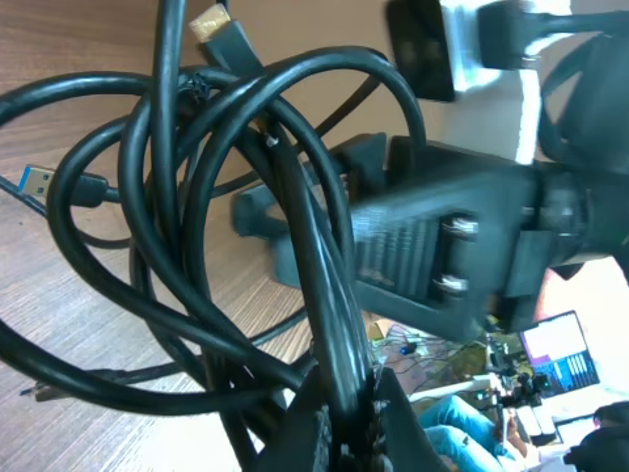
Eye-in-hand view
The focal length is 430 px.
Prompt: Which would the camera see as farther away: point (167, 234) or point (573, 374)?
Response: point (573, 374)

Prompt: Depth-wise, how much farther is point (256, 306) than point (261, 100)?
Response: My estimate is 52.1 cm.

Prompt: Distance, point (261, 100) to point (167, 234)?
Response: roughly 4.0 cm

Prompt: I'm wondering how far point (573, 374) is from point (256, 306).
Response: That's roughly 212.5 cm.

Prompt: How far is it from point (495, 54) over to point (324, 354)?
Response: The distance is about 12.9 cm.

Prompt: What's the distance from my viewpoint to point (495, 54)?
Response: I'd say 15.1 cm.

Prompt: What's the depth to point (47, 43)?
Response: Roughly 47.3 cm from the viewpoint.

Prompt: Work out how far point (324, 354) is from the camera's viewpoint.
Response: Depth: 8.6 cm.

